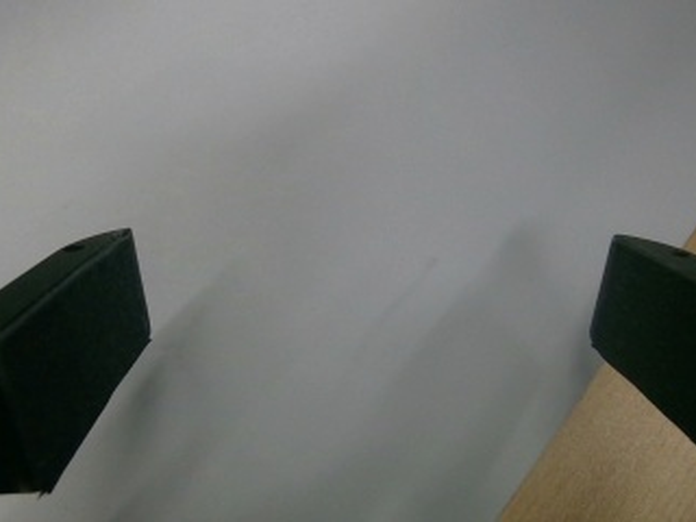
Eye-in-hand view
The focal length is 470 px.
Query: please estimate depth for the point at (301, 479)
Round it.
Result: 4 in
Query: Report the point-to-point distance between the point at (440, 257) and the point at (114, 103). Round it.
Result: 4 in
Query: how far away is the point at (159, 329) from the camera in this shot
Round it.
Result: 4 in
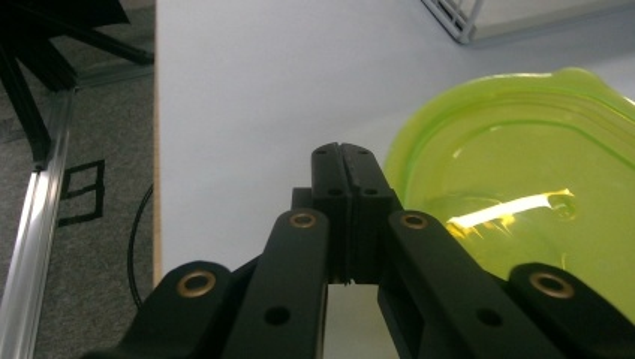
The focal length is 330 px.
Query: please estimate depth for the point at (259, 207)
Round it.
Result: 6 in
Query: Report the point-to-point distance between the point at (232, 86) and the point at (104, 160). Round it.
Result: 46 in
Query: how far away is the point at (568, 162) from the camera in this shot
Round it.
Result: 6 in
